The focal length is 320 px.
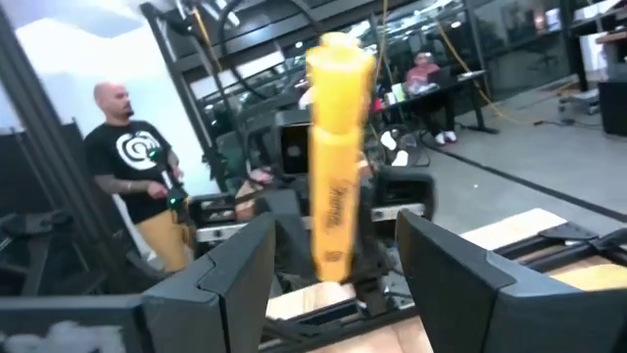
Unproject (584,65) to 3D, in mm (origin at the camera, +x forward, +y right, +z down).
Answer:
(3750, 3255, -1295)

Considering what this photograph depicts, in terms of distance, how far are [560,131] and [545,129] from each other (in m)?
0.221

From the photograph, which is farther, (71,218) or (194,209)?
(71,218)

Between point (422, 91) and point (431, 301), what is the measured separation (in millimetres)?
4167

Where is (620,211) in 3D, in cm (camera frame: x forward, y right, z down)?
(183.4, 180.0, 21.6)

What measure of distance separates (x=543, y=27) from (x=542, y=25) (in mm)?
57

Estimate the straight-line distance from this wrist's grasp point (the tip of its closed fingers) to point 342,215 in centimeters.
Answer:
2.9

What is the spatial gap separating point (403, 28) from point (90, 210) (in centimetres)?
453.9

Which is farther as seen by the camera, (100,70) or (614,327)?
(100,70)

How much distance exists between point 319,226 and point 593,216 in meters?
2.433

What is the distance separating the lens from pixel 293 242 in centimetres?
18.3

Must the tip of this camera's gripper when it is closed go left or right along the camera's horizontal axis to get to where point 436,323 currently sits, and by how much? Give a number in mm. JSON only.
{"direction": "right", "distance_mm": 22}

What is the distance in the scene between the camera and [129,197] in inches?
71.17

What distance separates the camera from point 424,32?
4255 millimetres

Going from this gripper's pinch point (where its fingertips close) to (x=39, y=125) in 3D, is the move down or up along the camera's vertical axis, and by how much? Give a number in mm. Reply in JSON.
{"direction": "up", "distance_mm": 88}

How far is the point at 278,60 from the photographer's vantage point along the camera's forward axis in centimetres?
423.0

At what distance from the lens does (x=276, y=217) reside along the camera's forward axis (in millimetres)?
200

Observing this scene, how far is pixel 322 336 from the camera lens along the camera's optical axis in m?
0.526

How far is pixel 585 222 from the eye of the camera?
1.858 m

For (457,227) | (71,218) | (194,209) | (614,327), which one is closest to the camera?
(614,327)

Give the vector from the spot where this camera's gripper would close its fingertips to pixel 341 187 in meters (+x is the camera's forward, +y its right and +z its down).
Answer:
(0.021, 0.002, -0.013)

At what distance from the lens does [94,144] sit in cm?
175.3

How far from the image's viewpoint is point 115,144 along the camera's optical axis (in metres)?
1.783

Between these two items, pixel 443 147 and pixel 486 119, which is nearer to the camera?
pixel 443 147

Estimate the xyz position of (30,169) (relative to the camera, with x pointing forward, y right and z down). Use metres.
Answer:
(2.370, -2.105, -0.038)

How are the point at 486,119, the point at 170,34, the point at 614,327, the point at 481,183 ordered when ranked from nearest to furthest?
the point at 614,327
the point at 170,34
the point at 481,183
the point at 486,119
